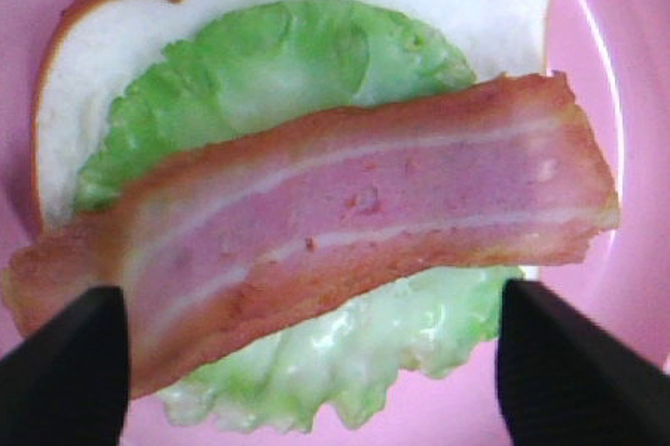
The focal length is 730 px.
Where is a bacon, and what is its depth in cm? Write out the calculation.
Location: (245, 235)
Edge pixels: (16, 318), (594, 141)
Size in pixels = sqrt((594 - 16)**2 + (318 - 141)**2) = 604 px
Actual size ~ 14.2 cm
Distance from the camera = focal length * actual size / size in pixels = 730 * 14.2 / 604 = 17.2 cm
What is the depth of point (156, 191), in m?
0.161
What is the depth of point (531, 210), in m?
0.184
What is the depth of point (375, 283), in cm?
18.5
